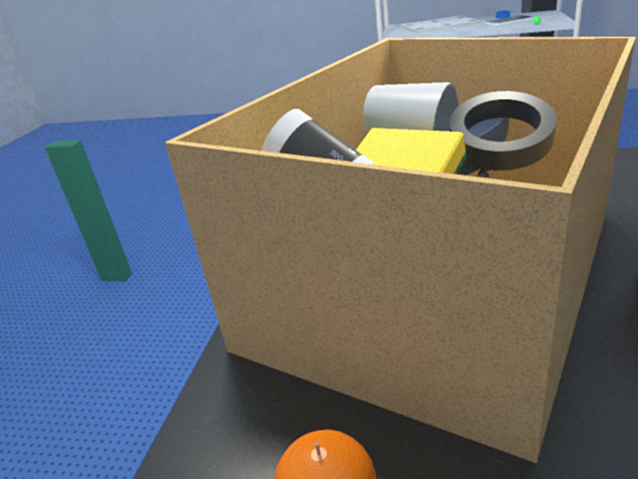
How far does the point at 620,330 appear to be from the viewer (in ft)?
1.537

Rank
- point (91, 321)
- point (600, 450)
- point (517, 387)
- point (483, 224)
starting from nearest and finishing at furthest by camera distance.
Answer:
1. point (483, 224)
2. point (517, 387)
3. point (600, 450)
4. point (91, 321)

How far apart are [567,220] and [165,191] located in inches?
101.97

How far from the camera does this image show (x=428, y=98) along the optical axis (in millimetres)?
521

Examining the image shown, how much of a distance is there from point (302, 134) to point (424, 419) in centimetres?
24.9

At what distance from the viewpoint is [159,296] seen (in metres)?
1.860

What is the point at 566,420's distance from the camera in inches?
15.53

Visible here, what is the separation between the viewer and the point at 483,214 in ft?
0.956

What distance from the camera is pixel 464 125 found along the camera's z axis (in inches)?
20.40

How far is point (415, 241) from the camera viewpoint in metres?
0.328

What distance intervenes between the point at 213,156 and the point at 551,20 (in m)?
1.651

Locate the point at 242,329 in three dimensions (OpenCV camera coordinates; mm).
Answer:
(-71, 84, 488)

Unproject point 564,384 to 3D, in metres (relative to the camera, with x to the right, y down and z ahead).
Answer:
(0.209, 0.123, 0.425)

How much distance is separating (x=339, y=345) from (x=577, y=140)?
41.4 cm

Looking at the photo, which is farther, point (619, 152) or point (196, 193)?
point (619, 152)

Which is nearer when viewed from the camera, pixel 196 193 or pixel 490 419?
pixel 490 419

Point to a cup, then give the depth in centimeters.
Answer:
[410, 106], 53.1 centimeters

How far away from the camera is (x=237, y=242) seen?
42.7cm
